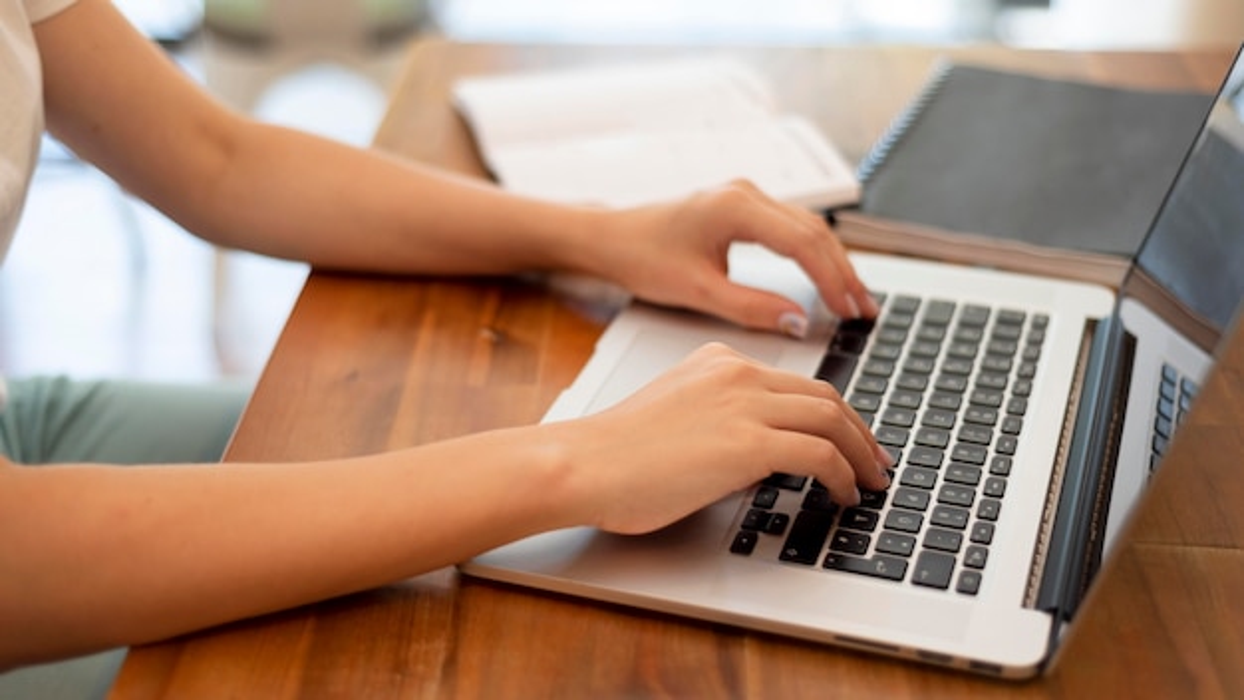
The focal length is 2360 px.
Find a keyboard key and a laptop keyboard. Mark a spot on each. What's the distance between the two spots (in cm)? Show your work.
Keyboard key: pixel (869, 565), depth ≈ 104.2 cm
Laptop keyboard: pixel (929, 434), depth ≈ 113.8 cm
Gap across the image ≈ 6.7 cm
Depth gap = 113.8 - 104.2 = 9.6 cm
Total distance = sqrt(gap across the image^2 + depth gap^2) = sqrt(6.7^2 + 9.6^2) = 11.7 cm
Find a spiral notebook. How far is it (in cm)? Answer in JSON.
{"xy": [1024, 172], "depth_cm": 139.5}
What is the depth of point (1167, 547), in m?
1.08
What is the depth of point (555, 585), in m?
1.04
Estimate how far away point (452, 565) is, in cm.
105.8
